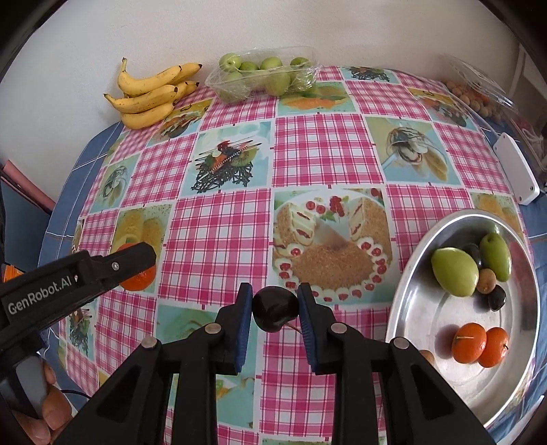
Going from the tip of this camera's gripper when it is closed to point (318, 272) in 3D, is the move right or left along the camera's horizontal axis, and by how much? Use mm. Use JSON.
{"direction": "right", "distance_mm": 39}

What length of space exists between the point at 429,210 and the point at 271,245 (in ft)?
0.55

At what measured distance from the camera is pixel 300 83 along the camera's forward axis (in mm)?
248

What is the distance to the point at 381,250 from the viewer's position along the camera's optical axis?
0.17m

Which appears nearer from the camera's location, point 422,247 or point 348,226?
point 422,247

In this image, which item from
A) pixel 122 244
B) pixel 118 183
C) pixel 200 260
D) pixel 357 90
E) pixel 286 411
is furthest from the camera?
pixel 118 183

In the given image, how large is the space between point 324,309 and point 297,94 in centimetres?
32.1

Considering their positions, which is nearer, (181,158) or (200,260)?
(200,260)

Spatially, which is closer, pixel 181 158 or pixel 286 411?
pixel 286 411

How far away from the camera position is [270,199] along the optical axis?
0.695 ft

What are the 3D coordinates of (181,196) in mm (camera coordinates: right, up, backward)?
(-115, 48, -242)

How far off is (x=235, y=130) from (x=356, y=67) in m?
0.29

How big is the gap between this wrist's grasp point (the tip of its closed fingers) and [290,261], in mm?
60

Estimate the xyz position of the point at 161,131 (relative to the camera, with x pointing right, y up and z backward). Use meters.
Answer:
(-0.210, 0.195, -0.320)

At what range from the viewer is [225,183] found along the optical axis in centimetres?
23.3

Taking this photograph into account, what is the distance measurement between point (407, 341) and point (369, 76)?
42.8cm

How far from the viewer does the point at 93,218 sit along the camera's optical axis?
0.28 metres

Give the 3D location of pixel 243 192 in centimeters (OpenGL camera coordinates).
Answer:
(-3.1, 4.6, -22.2)

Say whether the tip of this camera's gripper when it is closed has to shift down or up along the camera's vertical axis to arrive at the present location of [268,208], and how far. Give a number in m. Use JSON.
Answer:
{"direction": "up", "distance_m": 0.063}

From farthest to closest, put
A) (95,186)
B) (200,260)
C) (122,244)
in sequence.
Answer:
(95,186) → (122,244) → (200,260)

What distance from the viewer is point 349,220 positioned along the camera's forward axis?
0.615ft

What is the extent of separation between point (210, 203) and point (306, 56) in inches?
12.91

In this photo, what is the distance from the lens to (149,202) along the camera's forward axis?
0.25 meters

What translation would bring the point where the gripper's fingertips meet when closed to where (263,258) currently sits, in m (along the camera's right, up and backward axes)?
(-0.009, 0.015, -0.062)

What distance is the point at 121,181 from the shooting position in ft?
0.96

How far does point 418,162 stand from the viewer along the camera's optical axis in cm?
19.6

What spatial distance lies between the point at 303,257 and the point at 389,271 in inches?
3.13
